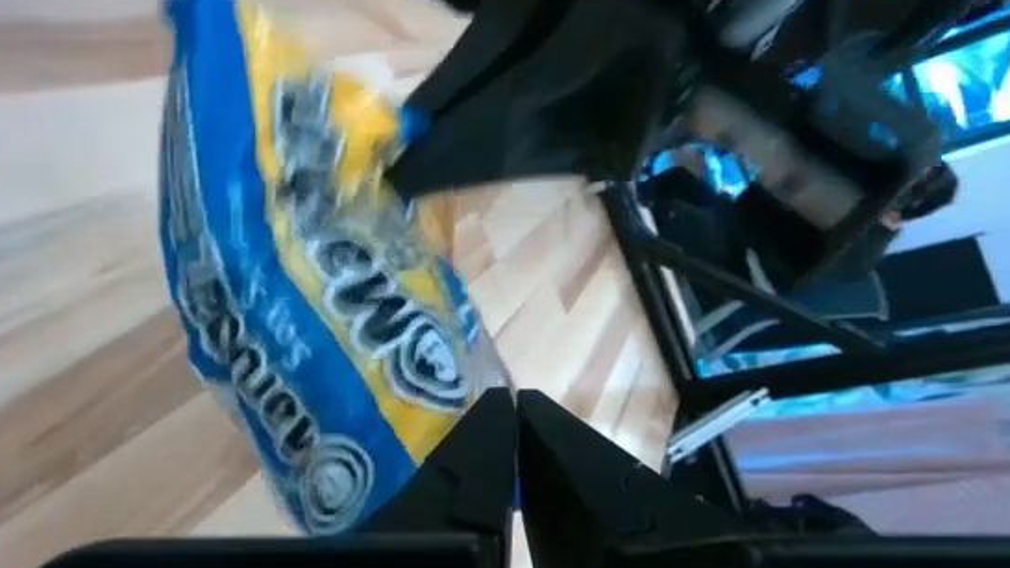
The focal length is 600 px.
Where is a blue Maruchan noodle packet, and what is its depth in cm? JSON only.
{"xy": [344, 359], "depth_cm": 12.0}
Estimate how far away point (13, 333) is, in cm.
20.3
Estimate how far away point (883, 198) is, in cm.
15.5
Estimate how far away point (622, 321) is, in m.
0.76
